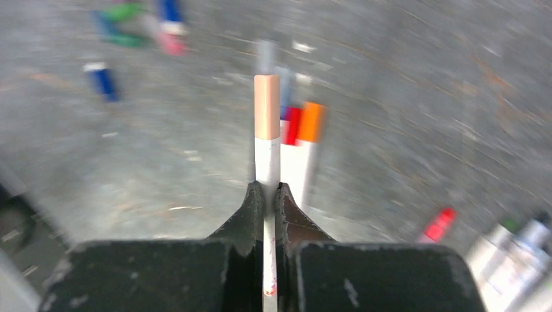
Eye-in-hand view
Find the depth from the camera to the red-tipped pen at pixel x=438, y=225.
about 20.6cm
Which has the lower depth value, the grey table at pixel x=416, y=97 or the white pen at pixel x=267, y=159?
the white pen
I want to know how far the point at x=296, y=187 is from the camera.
about 22.9cm
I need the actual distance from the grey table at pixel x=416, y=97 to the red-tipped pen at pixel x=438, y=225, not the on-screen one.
about 9.5cm
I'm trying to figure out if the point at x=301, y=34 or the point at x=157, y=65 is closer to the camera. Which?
the point at x=301, y=34
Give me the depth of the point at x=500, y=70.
about 18.1cm
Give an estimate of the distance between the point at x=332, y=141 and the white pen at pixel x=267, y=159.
about 10.1cm
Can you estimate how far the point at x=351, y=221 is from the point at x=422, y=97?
about 10.8cm
